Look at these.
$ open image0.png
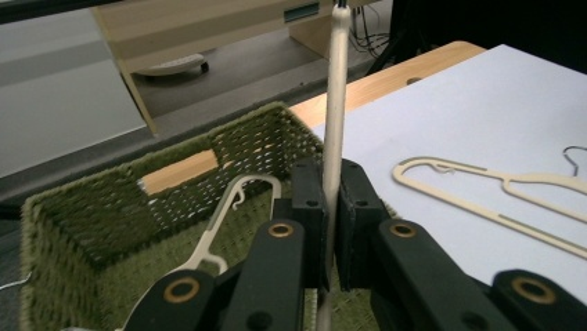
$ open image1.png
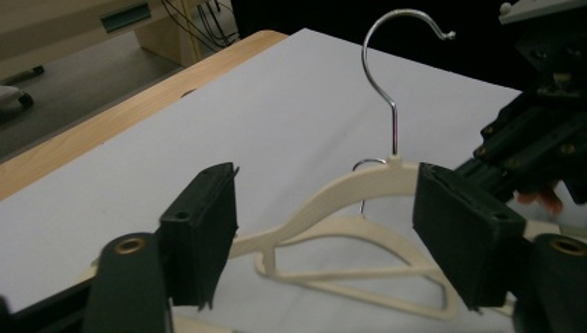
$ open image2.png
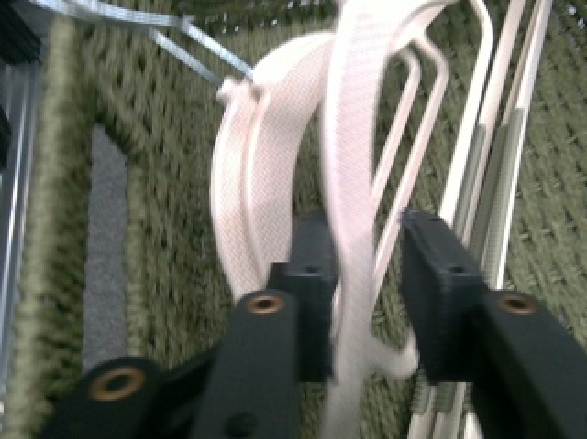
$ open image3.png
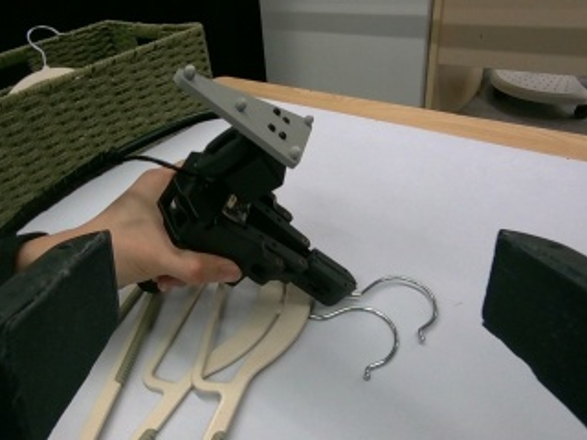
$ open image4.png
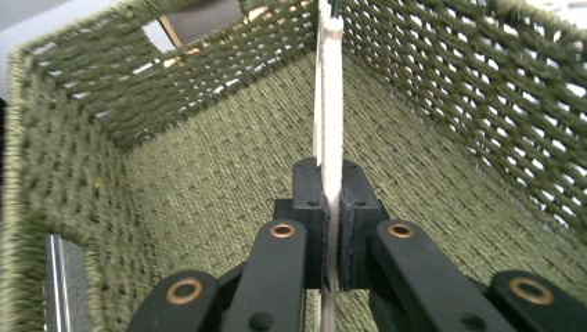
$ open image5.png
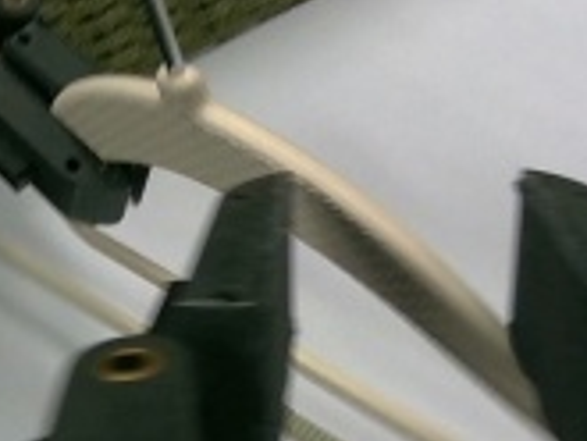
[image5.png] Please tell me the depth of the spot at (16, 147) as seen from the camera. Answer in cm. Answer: 16.1cm
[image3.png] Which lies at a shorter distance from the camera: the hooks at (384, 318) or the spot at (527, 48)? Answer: The hooks at (384, 318)
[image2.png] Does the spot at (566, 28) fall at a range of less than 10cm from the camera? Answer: No
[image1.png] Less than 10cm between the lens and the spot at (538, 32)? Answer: No
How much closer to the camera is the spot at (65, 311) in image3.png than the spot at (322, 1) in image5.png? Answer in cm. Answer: 34.0cm
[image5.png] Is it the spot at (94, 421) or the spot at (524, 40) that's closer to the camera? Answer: The spot at (94, 421)
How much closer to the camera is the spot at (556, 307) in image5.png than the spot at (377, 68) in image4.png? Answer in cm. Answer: 19.9cm
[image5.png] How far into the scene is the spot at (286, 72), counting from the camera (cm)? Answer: 37.1cm
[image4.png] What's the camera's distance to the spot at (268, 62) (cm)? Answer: 32.1cm
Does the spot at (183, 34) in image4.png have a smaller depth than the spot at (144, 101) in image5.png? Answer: No
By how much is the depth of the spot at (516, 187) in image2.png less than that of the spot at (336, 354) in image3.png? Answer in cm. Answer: 4.4cm
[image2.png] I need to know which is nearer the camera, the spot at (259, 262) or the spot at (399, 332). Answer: The spot at (259, 262)
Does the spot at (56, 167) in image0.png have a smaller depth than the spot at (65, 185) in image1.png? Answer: No
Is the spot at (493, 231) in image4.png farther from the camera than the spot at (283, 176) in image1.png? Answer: No
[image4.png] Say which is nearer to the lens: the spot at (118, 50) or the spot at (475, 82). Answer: The spot at (475, 82)
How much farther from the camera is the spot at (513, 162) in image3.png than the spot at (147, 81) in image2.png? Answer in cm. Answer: 22.1cm
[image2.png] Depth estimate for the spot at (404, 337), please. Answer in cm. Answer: 18.5cm
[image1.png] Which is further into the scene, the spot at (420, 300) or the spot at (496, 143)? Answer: The spot at (420, 300)
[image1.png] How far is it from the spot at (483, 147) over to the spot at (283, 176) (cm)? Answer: 18.2cm
